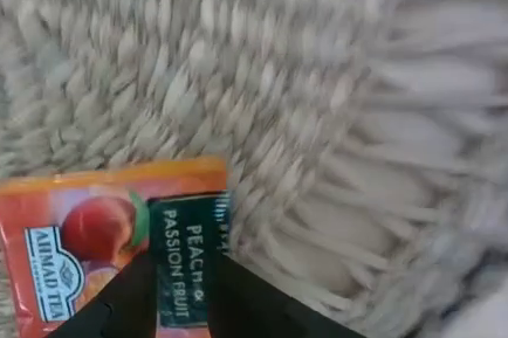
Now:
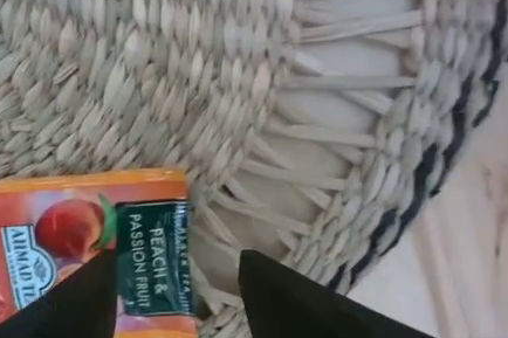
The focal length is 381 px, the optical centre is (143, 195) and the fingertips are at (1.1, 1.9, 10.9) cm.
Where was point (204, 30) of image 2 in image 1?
[278, 38]
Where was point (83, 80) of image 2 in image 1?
[142, 88]
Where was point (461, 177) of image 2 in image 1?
out of view
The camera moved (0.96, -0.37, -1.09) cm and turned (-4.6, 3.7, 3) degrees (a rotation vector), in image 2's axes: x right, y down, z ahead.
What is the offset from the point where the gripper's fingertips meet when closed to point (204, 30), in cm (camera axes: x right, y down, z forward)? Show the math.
Same point in image 1: (278, 38)
Lens distortion: small
Without the rotation = (278, 38) rotated by (4.6, -3.7, -3) degrees = (246, -2)
Parallax in x = 246 - 204 = 42 px
Pixels from centre = 246 - 143 = 103 px
Depth = (focal length * move right - pixels from centre * move ahead) / parallax = (381 * 0.96 - 103 * (-1.09)) / 42 = (365.76 - (-112.27)) / 42 = 478.03 / 42 = 11.4 cm
Right of the camera = (x - centre x) * depth / focal length = (204 - 143) * 11.4 / 381 = 1.8 cm
Down from the camera = (y - centre y) * depth / focal length = (30 - 195) * 11.4 / 381 = -4.9 cm
Offset = (right, down, depth) - fingertips = (1.8, -4.9, 11.4) - (1.1, 1.9, 10.9) = (0.7, -6.8, 0.5) cm
Would the fingertips close on that exact spot? no
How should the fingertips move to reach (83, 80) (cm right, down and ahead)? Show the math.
Same point in image 1: (142, 88)
Lens distortion: small
Without the rotation = (142, 88) rotated by (4.6, -3.7, -3) degrees = (110, 55)
Parallax in x = 110 - 83 = 27 px
Pixels from centre = 110 - 143 = -33 px
Depth = (focal length * move right - pixels from centre * move ahead) / parallax = (381 * 0.96 - (-33) * (-1.09)) / 27 = (365.76 - 35.97) / 27 = 329.79 / 27 = 12.2 cm
Right of the camera = (x - centre x) * depth / focal length = (83 - 143) * 12.2 / 381 = -1.9 cm
Down from the camera = (y - centre y) * depth / focal length = (80 - 195) * 12.2 / 381 = -3.7 cm
Offset = (right, down, depth) - fingertips = (-1.9, -3.7, 12.2) - (1.1, 1.9, 10.9) = (-3.0, -5.6, 1.3) cm
Would the fingertips close on that exact spot? no
